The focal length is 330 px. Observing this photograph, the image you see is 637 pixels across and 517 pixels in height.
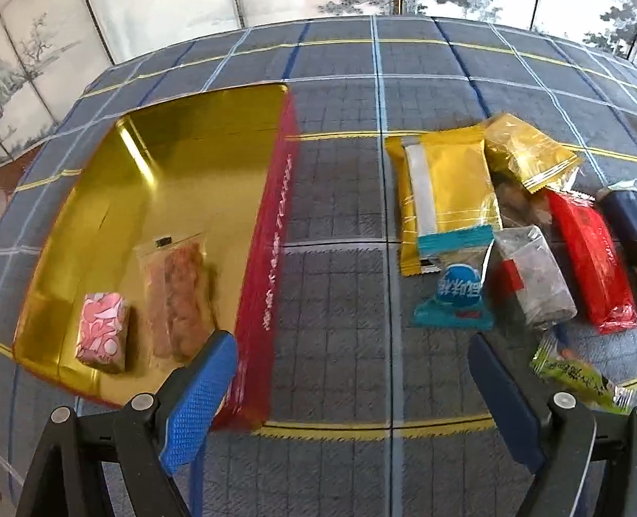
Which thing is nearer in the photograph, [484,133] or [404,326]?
[404,326]

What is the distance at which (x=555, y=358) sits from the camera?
0.139 meters

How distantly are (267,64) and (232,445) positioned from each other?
1.298 ft

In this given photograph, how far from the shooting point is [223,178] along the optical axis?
24.9cm

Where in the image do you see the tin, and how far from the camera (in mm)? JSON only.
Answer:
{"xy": [266, 230], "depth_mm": 164}

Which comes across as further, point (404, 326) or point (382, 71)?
point (382, 71)

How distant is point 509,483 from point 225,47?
580mm

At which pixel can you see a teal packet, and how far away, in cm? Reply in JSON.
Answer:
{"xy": [455, 283], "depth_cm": 15.2}

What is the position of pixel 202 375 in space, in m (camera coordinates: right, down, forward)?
(-0.034, 0.033, 0.084)

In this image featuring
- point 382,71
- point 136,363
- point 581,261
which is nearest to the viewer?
point 581,261

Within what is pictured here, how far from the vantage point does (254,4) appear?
2.490ft

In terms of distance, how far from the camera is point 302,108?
0.286 m

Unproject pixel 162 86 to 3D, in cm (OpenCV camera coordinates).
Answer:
(-22.7, -23.6, 37.2)

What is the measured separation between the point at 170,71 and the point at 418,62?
0.355m

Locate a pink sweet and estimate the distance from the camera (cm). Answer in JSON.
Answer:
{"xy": [102, 333], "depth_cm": 16.3}

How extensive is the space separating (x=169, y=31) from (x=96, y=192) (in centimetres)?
93.5

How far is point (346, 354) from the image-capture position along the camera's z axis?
16.7 cm

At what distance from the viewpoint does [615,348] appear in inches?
5.31

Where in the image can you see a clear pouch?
(179, 293)

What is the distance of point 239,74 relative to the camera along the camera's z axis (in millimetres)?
347

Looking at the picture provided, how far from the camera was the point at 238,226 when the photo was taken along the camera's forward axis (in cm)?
22.2
